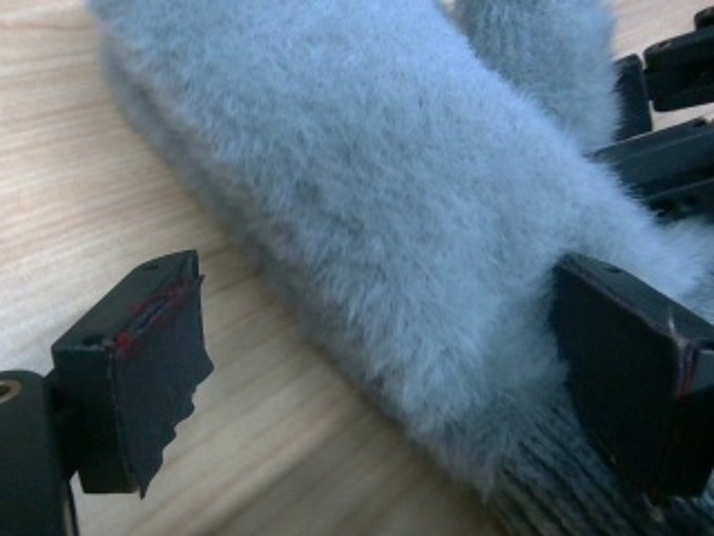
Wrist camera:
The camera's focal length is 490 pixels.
The image puts the point at (625, 340) at a depth of 8 cm.
The segment joining the point at (416, 362) and the point at (317, 83) has a length of 6 cm.
The front-to-back separation from the point at (317, 83) back to the point at (226, 246) is 3 cm.
The direct distance between the garment near (391, 202) and the point at (371, 30) works out to 4 cm.
Seen from the camera, the garment near (391, 202) lies at a depth of 9 cm.
The estimated depth of the point at (672, 164) from the camera is 10 cm.
